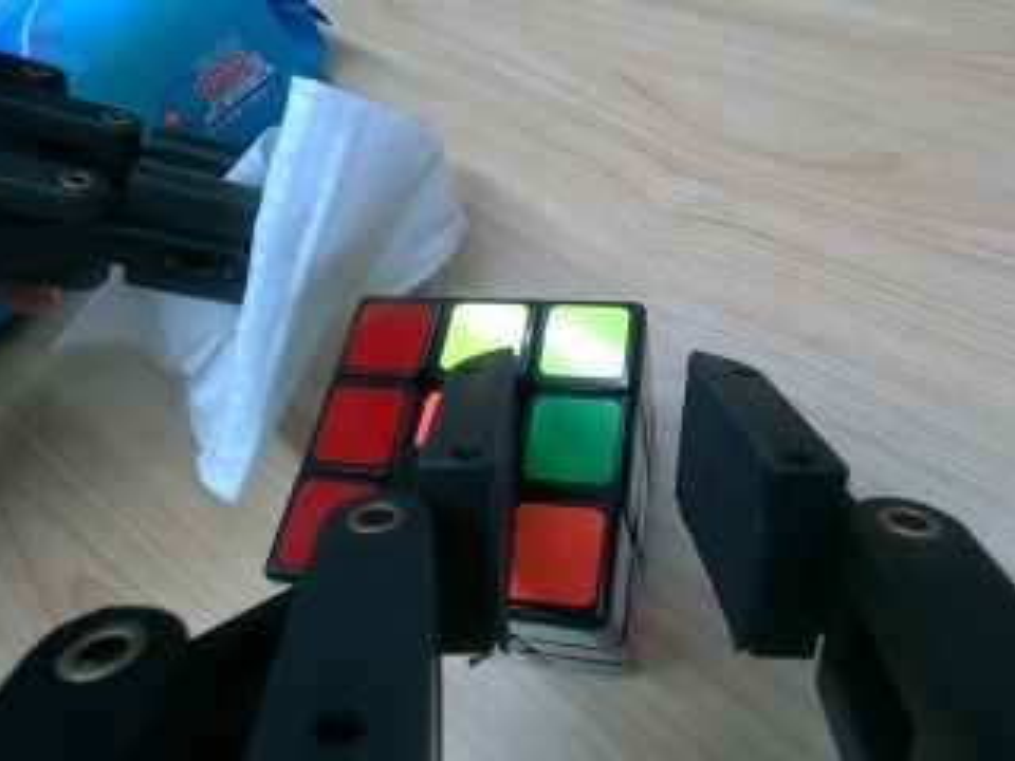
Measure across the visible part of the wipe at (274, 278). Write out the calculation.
True size ≈ 7.7 cm
Edges: (185, 375), (421, 122)
Apparent size = √((421 - 185)² + (375 - 122)²) = 346 px
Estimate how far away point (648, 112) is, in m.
0.23
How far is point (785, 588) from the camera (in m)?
0.07
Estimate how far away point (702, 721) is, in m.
0.14
